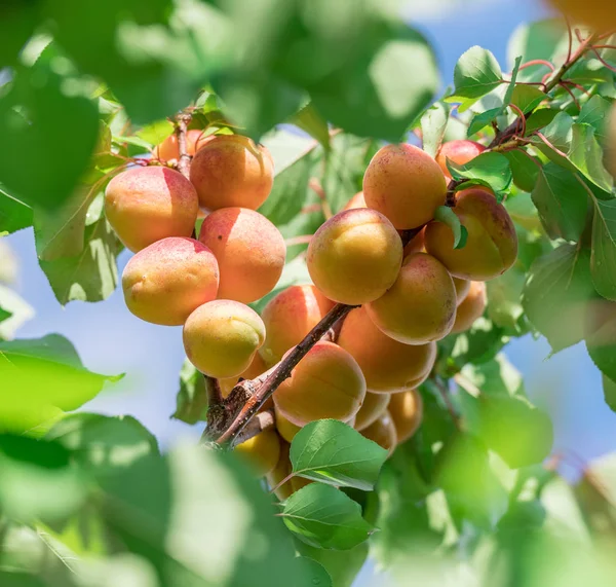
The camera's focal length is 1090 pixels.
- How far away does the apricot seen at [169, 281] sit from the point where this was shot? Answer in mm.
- 488mm
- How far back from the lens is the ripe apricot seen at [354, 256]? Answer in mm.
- 493mm
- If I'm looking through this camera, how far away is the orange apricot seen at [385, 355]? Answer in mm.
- 537mm
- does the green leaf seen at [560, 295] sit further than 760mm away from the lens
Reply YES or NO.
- NO
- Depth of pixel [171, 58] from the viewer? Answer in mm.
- 310mm
